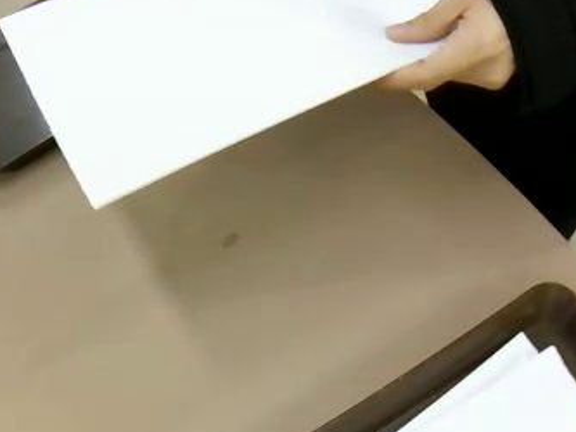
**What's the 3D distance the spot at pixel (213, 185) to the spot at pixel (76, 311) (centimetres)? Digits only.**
17.4

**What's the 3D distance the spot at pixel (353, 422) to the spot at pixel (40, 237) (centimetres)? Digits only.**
35.6

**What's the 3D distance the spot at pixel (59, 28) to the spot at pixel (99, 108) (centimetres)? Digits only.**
10.8

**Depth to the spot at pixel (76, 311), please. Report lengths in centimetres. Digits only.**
53.1

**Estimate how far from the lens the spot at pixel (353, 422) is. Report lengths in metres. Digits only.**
0.428

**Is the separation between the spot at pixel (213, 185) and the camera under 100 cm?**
Yes.

